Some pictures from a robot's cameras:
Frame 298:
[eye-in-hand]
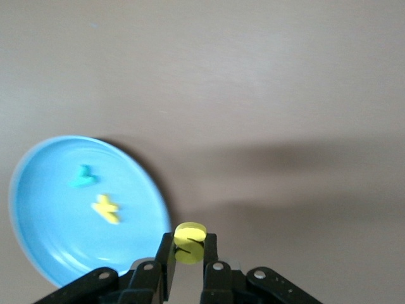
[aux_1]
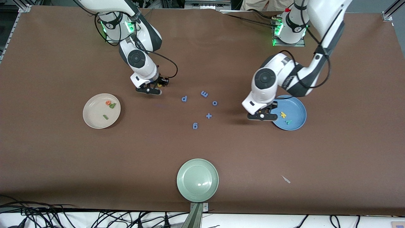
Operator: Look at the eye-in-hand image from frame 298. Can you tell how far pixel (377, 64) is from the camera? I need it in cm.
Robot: roughly 20.5 cm
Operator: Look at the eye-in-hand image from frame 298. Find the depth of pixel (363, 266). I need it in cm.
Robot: roughly 23.8 cm
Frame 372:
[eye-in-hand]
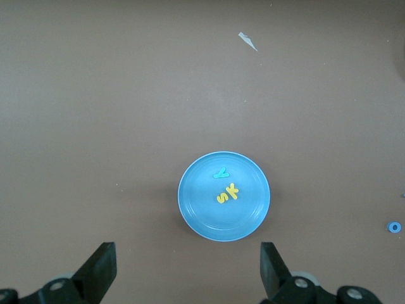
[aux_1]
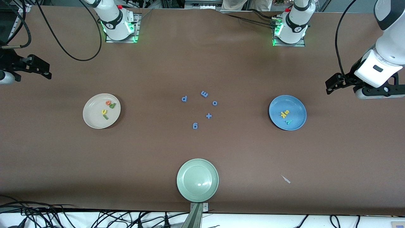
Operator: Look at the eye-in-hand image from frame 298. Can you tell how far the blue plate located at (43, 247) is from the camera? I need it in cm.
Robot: roughly 30.4 cm
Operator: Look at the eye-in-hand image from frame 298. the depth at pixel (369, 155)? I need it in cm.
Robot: roughly 21.9 cm
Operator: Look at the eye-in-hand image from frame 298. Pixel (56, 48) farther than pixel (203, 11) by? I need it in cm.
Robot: roughly 4.0 cm
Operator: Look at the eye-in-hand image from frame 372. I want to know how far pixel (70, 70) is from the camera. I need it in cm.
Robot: roughly 54.0 cm
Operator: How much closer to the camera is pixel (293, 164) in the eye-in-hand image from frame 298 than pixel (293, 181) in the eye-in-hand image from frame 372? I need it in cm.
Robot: 30.6 cm
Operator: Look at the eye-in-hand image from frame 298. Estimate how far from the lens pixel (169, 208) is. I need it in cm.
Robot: roughly 27.2 cm
